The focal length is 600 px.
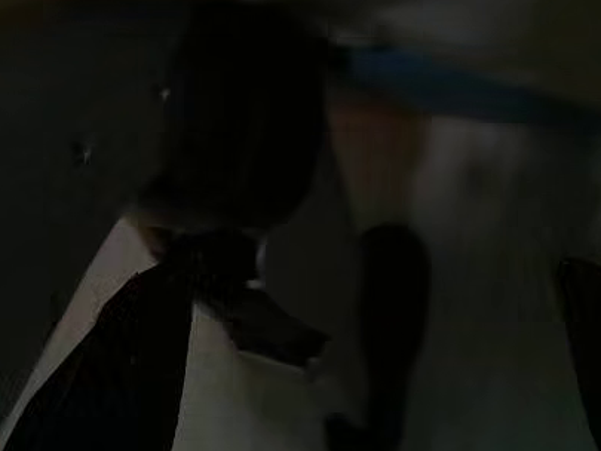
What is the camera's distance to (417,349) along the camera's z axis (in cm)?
51.2

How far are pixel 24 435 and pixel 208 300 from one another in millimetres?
197

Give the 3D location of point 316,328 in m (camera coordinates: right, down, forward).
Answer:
(0.009, 0.054, 0.320)

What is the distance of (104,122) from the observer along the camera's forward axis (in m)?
0.15

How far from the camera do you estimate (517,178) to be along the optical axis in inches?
19.03

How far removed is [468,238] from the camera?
500mm

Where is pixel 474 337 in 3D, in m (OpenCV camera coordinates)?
(0.144, 0.093, 0.496)

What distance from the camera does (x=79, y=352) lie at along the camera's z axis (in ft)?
0.28

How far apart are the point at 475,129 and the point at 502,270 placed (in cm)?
11.8

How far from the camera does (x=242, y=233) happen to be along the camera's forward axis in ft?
0.76

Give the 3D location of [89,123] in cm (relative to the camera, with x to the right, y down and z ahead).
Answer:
(-5.2, -2.5, 14.9)

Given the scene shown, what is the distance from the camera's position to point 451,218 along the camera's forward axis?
50.5 centimetres

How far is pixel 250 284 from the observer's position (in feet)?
0.82

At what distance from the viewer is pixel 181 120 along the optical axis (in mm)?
196
